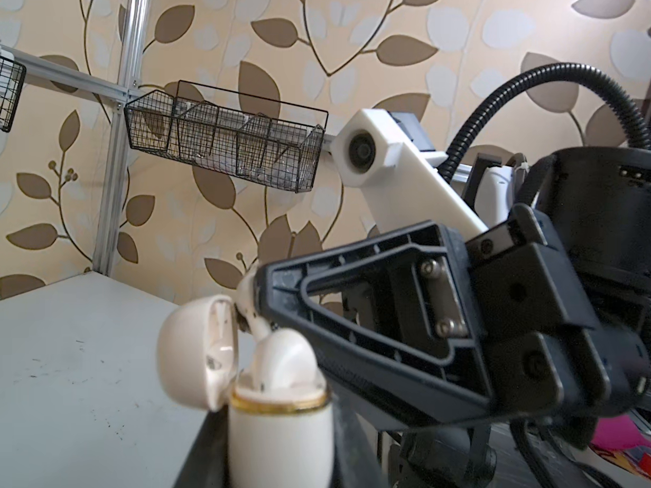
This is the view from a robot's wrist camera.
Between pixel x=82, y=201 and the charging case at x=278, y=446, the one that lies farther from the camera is pixel x=82, y=201.
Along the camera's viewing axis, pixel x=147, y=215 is 838 mm out.
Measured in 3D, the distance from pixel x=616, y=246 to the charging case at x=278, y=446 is 182 mm.
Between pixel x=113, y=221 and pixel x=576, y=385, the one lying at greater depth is pixel x=113, y=221.
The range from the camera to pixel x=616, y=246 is 179 mm.
